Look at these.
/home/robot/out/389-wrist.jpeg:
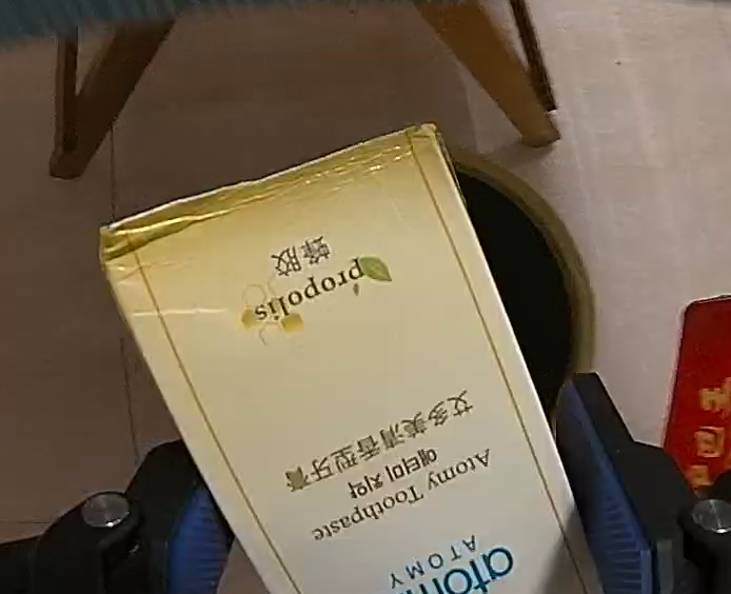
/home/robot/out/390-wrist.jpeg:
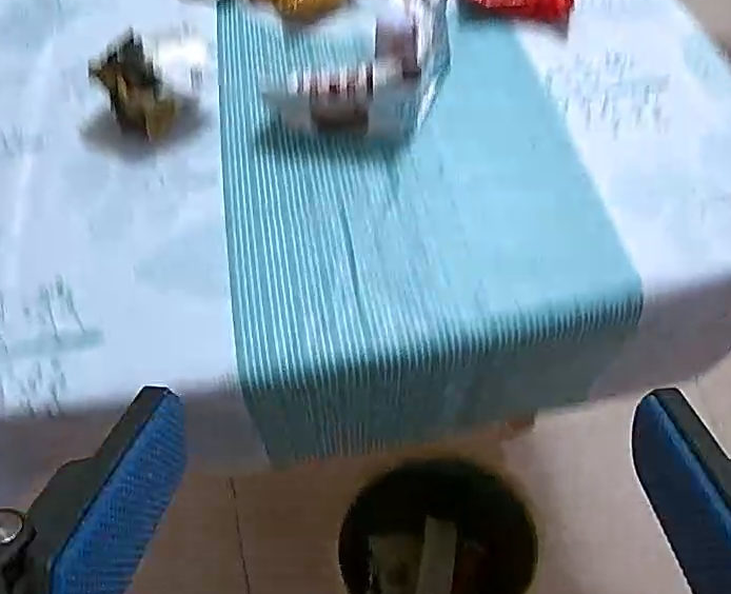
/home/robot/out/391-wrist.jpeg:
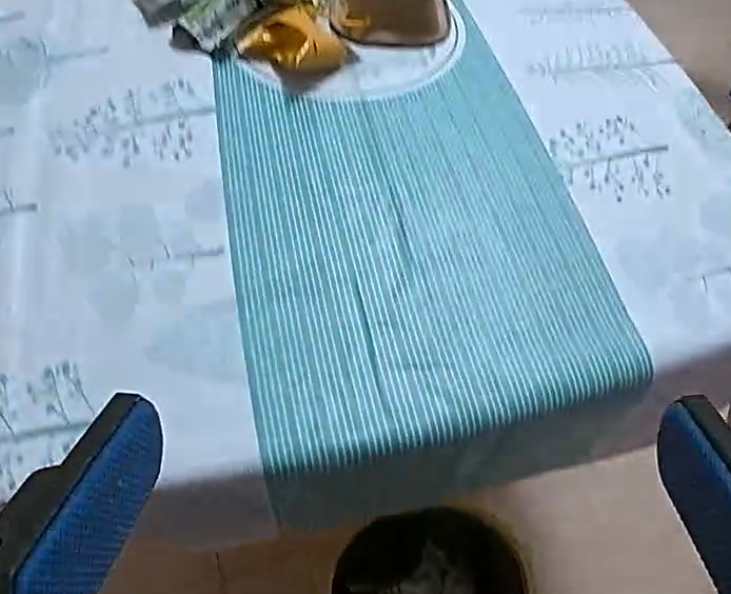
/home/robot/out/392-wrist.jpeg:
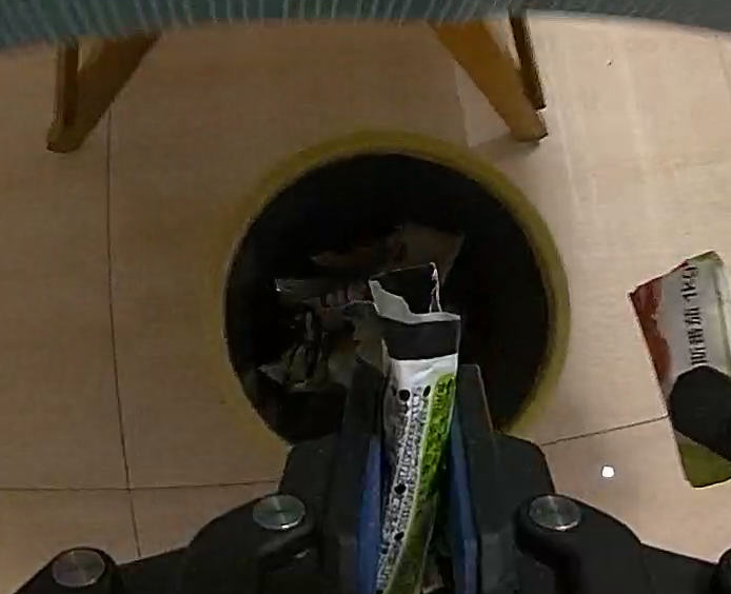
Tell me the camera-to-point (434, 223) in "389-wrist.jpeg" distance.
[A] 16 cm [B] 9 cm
B
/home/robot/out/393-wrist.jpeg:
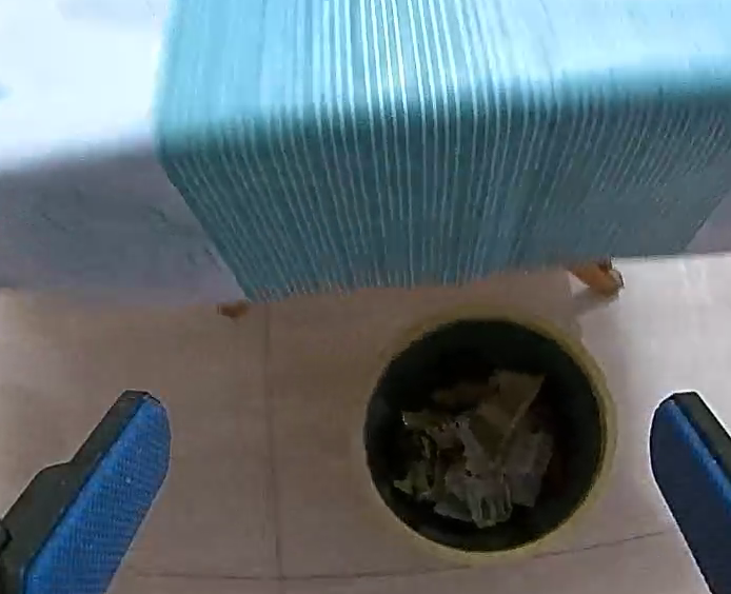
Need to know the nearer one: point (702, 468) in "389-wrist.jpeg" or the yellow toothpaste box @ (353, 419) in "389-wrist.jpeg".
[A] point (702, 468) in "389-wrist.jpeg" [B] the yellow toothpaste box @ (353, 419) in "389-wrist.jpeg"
B
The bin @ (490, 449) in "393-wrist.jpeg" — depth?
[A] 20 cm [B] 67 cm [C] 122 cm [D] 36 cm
B
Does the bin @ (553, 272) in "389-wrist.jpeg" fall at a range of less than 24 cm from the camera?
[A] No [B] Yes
A
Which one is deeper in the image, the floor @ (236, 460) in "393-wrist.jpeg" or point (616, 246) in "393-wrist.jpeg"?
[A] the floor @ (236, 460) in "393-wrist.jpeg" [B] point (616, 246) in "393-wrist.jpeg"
A
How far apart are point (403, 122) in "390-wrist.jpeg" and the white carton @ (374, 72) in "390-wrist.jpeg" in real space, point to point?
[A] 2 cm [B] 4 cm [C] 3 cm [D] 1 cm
B
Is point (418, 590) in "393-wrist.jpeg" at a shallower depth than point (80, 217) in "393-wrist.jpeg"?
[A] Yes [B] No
B
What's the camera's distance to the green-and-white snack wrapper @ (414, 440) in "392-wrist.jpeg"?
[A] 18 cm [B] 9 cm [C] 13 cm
B
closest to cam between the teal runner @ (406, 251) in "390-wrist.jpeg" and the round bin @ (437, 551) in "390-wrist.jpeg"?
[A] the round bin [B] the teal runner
B
